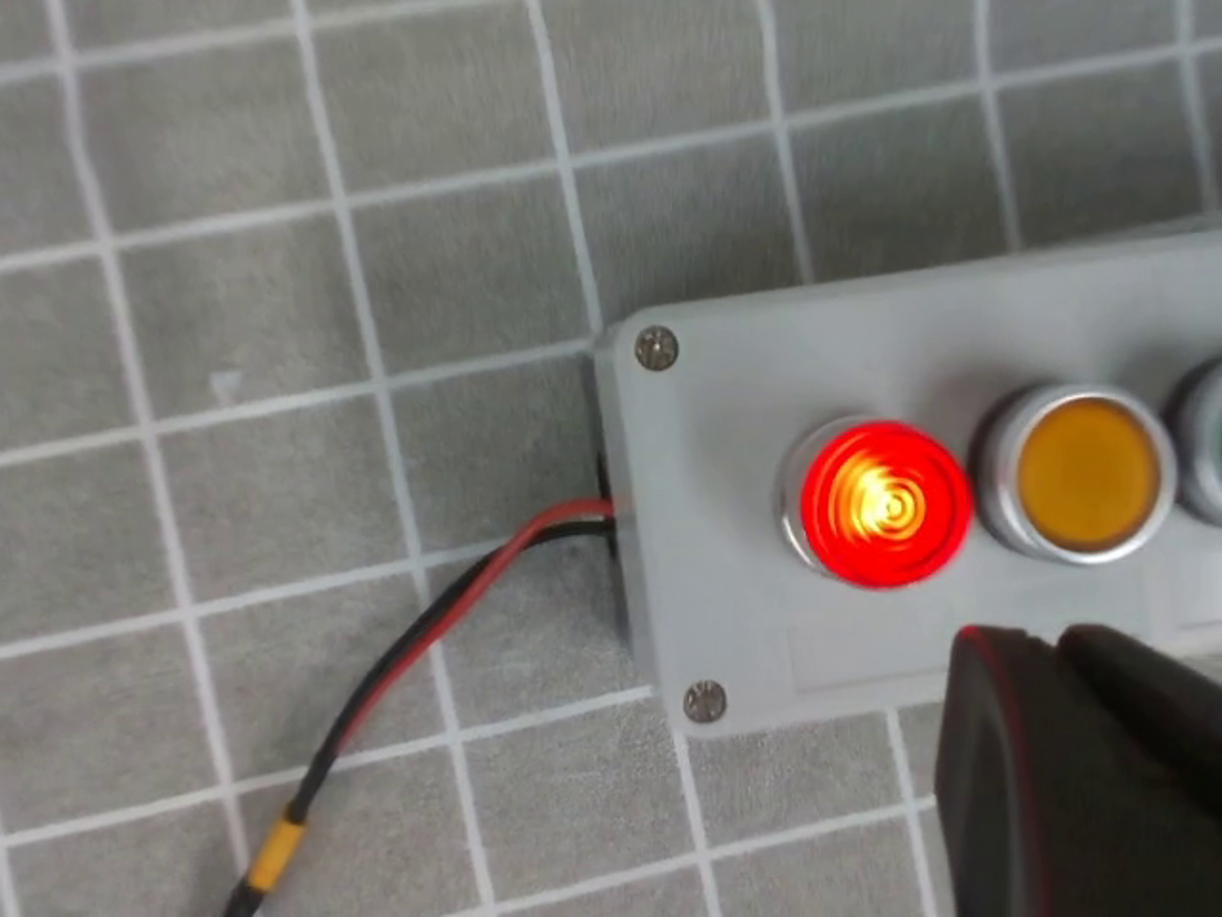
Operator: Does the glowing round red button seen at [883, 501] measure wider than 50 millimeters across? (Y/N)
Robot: N
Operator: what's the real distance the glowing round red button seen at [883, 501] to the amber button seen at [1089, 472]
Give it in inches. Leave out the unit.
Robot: 1.4
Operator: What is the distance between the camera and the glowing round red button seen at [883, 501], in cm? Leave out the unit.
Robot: 16.9
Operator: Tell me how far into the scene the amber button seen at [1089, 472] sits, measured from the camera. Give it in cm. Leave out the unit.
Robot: 17.8
